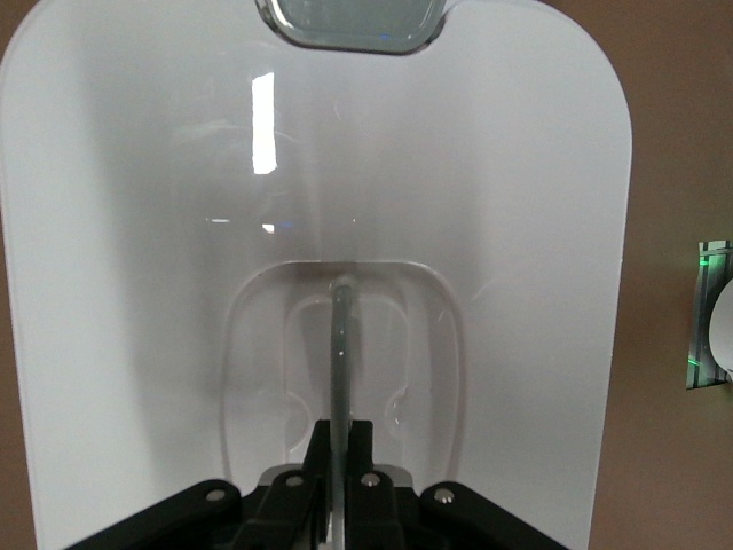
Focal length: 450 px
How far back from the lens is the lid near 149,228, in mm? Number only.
164
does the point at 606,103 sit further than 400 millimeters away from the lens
no
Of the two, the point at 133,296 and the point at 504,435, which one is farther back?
point at 504,435
